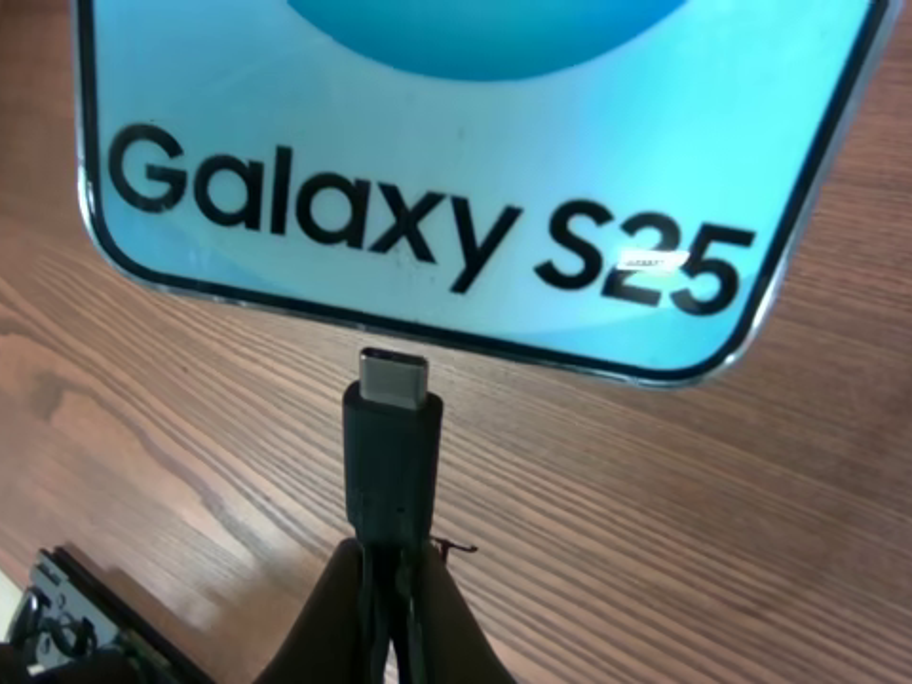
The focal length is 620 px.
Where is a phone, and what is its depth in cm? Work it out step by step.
Pixel: (504, 179)
Edges: (82, 193), (816, 193)
Size in pixels = 816 - 82 = 734 px
True size ~ 7.3 cm
Distance from the camera = focal length * true size / size in pixels = 620 * 7.3 / 734 = 6.2 cm
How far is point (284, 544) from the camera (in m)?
0.407
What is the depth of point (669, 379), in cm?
6.3
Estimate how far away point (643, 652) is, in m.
0.297
